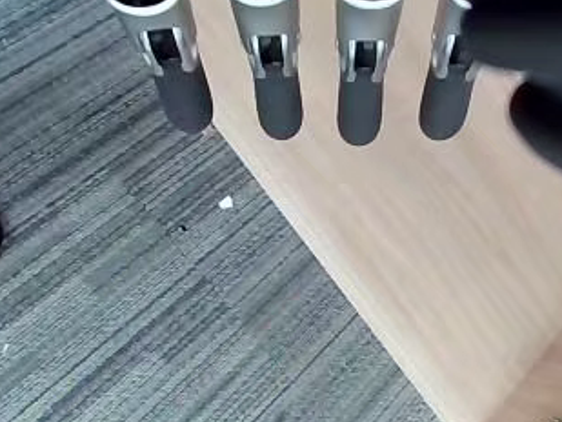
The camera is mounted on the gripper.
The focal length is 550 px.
i need the depth for the open door at pixel [421, 250]
Give it in mm. Answer: 650mm
Is the surface at [457, 6] more remote from the camera than the surface at [186, 219]? Yes or no? Answer: no
Tell me the distance from the camera to the surface at [475, 304]. Give it in mm. Answer: 669mm
Please tell me the depth of the surface at [337, 239] as seen from the camera. Give it in mm. Answer: 615mm
For the log: distance between the surface at [337, 239] and the open door at pixel [421, 250]? Give it in mm. Answer: 112mm
Quick one: depth of the surface at [144, 311]? Give it in mm. Answer: 604mm
